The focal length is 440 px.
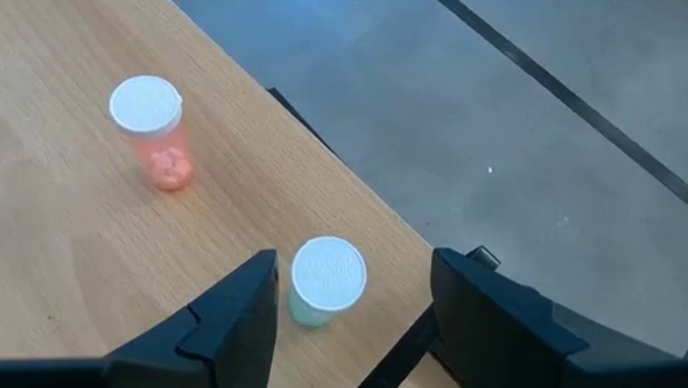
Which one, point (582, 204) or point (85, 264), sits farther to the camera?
point (582, 204)

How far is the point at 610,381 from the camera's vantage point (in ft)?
0.17

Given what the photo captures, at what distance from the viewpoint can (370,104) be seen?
1.50 m

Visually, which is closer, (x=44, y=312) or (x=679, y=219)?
(x=44, y=312)

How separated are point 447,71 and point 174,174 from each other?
5.058ft

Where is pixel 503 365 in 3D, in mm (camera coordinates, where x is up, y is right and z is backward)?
(-28, 26, -75)

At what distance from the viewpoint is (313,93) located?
4.836 feet

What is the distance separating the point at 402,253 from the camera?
0.23m

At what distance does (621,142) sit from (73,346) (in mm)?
1846

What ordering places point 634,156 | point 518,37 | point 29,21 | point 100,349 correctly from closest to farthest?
1. point 100,349
2. point 29,21
3. point 634,156
4. point 518,37

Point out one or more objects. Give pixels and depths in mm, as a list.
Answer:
- green bottle (325, 280): 152 mm
- shelf (26, 204): 203 mm

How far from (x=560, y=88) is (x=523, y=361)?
184.9cm

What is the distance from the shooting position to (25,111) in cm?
22.3

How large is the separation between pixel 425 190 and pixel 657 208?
819 millimetres

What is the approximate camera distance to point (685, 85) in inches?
71.78

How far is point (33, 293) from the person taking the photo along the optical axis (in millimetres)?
188

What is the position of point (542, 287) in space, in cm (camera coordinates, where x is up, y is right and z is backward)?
(-27.7, 58.8, -134.2)

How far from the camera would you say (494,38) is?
1732mm
